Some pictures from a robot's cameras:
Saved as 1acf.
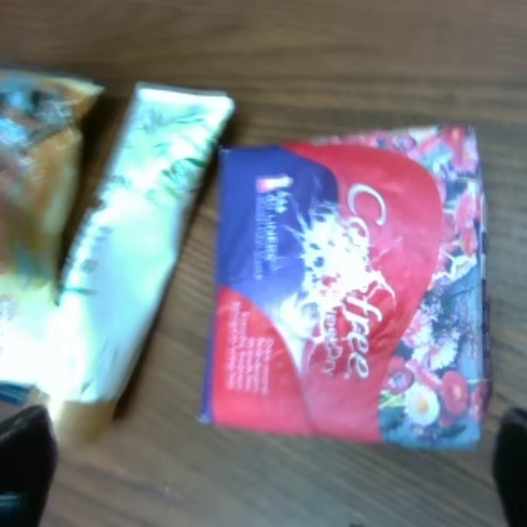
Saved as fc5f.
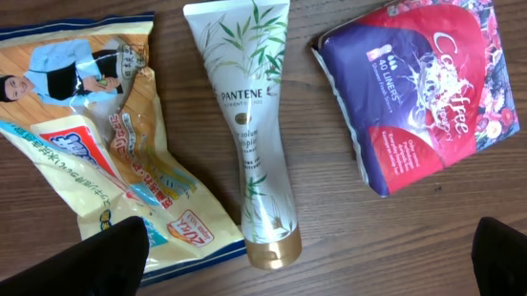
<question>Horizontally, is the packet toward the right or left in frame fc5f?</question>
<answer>right</answer>
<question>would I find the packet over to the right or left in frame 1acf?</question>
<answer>right</answer>
